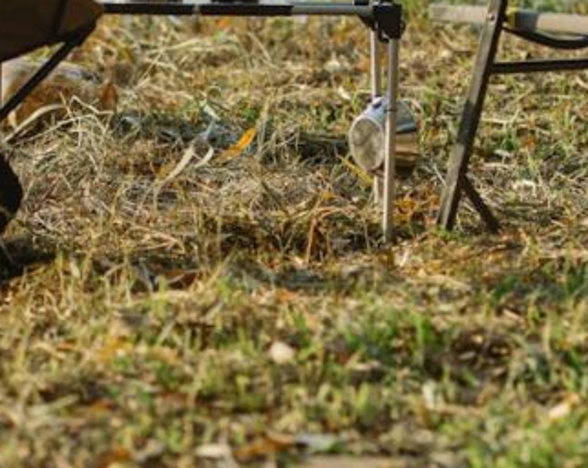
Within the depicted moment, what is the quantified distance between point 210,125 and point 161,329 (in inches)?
77.5

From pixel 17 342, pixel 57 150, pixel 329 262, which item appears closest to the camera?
pixel 17 342

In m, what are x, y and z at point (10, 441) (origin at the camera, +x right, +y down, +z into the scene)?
(-0.42, 0.31, 3.00)

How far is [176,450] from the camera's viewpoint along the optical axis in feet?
9.76

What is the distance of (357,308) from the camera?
3.66m

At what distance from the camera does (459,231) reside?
15.0 ft

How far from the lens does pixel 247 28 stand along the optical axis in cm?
649

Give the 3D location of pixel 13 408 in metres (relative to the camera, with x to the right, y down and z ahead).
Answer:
(-0.43, 0.27, 3.14)

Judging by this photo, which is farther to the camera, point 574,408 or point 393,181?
point 393,181

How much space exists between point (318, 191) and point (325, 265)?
2.26ft

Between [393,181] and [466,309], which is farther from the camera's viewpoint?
[393,181]

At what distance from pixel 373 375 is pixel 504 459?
43 centimetres

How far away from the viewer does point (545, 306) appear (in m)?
3.69

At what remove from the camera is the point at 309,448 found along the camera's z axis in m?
3.03

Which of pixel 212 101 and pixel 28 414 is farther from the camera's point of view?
pixel 212 101

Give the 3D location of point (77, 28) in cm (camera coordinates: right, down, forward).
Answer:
(-44, -41, 411)

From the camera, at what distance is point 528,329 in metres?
3.55

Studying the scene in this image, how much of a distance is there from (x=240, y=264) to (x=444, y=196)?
0.59 meters

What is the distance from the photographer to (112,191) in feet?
16.0

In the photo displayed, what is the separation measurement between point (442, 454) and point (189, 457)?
14.8 inches

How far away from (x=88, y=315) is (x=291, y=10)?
98cm

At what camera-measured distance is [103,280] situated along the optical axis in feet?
12.8

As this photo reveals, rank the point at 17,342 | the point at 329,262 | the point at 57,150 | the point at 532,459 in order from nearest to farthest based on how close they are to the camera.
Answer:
1. the point at 532,459
2. the point at 17,342
3. the point at 329,262
4. the point at 57,150
